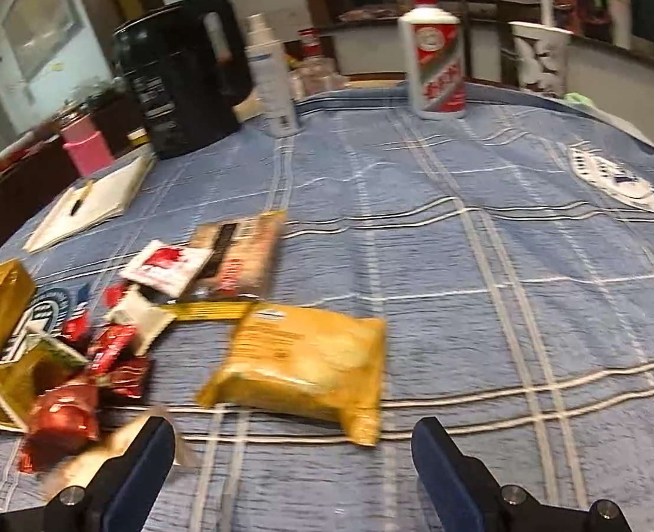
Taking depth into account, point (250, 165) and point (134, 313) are 239 mm apart.
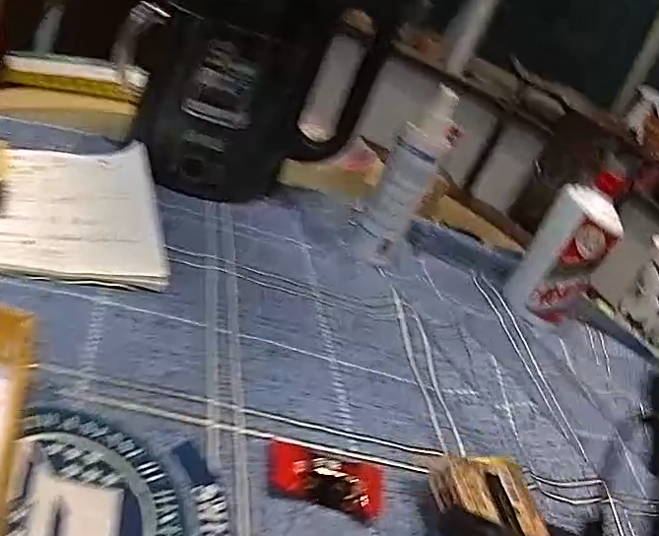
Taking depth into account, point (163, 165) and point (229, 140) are 60 mm apart.
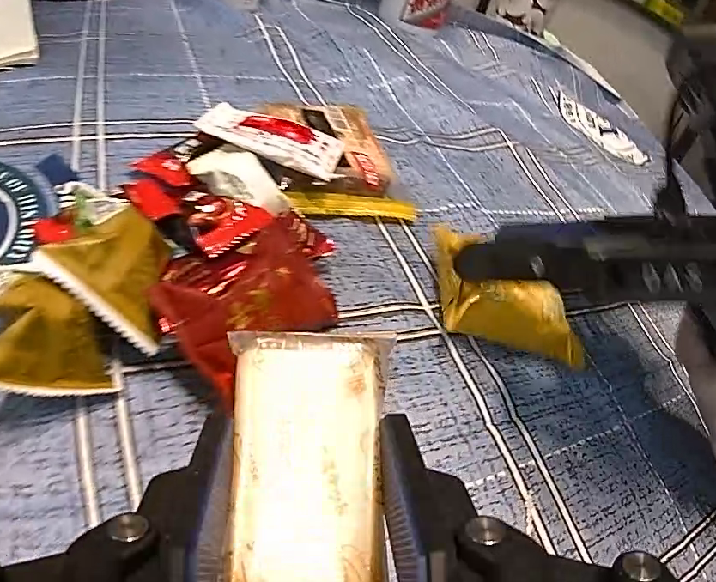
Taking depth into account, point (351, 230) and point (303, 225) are 36 mm apart.
